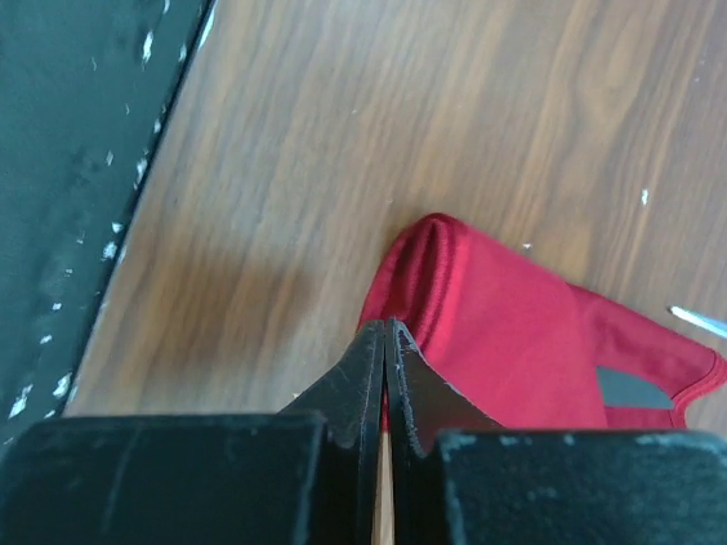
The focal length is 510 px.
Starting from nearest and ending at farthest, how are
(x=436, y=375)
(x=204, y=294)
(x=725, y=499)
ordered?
(x=725, y=499) → (x=436, y=375) → (x=204, y=294)

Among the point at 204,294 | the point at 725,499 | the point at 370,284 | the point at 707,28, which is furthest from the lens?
the point at 707,28

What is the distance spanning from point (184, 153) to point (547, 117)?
6.03 inches

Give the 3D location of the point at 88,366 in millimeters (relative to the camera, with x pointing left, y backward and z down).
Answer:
(81, -152, 28)

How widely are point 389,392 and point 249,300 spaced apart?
0.298 ft

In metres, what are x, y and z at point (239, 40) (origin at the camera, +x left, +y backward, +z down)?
(0.038, -0.155, -0.071)

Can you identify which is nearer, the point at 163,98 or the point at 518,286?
the point at 163,98

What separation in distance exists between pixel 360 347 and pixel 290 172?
0.08 m

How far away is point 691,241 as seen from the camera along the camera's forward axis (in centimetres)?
29.1

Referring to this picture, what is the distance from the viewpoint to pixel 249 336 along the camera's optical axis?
0.570 feet

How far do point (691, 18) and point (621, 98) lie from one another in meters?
0.07

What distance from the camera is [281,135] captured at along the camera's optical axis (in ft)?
0.55

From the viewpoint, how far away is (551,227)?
0.23 m

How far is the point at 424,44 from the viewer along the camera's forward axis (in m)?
0.18

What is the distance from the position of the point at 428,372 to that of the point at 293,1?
0.415 feet

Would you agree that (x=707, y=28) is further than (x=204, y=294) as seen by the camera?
Yes

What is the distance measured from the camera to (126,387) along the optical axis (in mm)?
158

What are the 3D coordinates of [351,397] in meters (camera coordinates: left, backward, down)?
(0.002, -0.089, 0.022)

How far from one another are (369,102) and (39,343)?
12.7 cm

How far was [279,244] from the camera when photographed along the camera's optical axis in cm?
17.3

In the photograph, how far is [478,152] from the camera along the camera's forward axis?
20.5 centimetres

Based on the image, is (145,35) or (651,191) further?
(651,191)

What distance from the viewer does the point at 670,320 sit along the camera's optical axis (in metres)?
0.29
